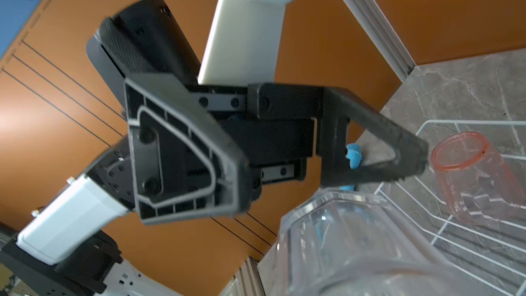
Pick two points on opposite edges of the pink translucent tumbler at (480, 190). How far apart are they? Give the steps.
Physical span: about 13.2 cm
Edges: (449, 136), (498, 221)
Span in pixels = sqrt((498 - 449)^2 + (221 - 136)^2) = 98 px
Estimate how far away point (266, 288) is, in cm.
65.9
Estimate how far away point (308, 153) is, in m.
0.19
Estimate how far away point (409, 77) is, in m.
0.72
